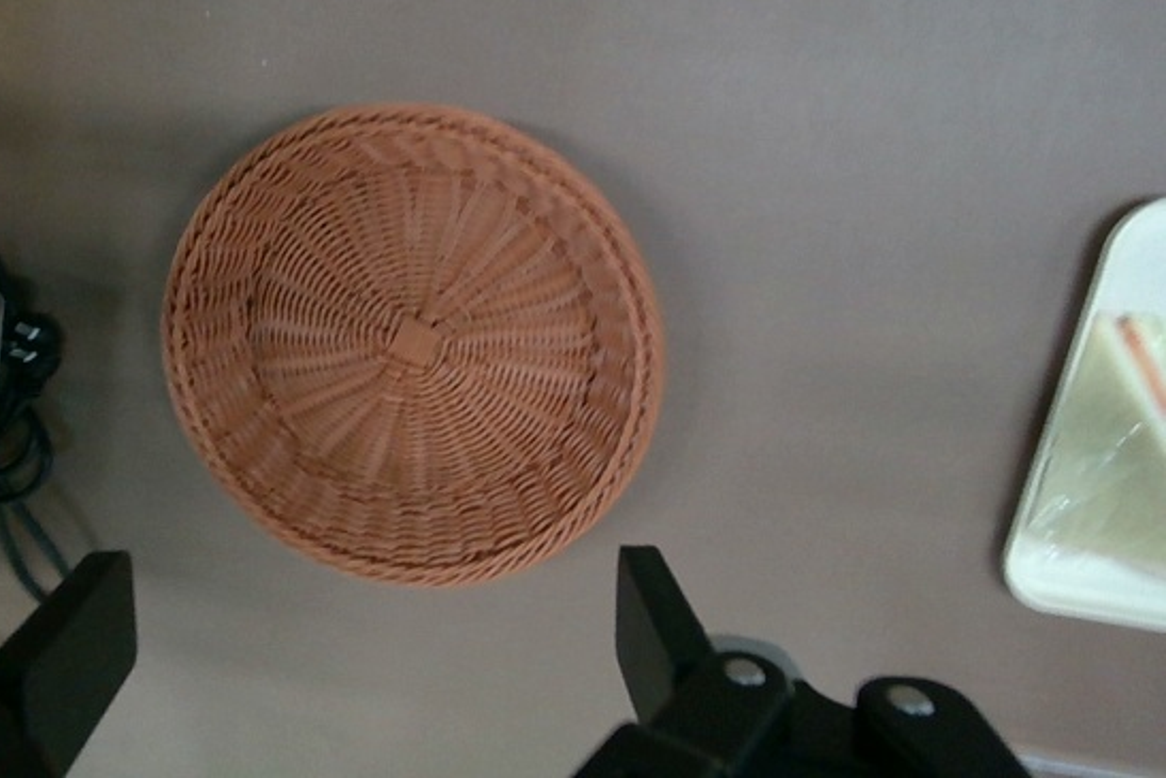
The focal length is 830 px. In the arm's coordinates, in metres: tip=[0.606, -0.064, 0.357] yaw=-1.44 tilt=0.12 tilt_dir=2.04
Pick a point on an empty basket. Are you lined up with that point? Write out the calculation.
Empty basket: pixel (412, 342)
Where the gripper would land: (531, 248)
Gap right in the picture ≈ -0.074 m
Gap up in the picture ≈ -0.060 m
Picture right, in the arm's axes = (cos(yaw), sin(yaw)) = (cos(-1.44), sin(-1.44)) = (0.130, -0.991)
Picture up, in the arm's axes = (-sin(yaw), cos(yaw)) = (0.991, 0.130)
Move = gap right · picture right + gap up · picture up = -0.074 · (0.130, -0.991) + (-0.060) · (0.991, 0.130) = (-0.069, 0.066) m
Goal = tip + move = (0.606, -0.064) + (-0.069, 0.066) = (0.537, 0.002) m
Length of the move = √((-0.069)² + 0.066²) = 0.095 m
Lined up (within 0.02 m)? 0.095 ≥ 0.02, so no
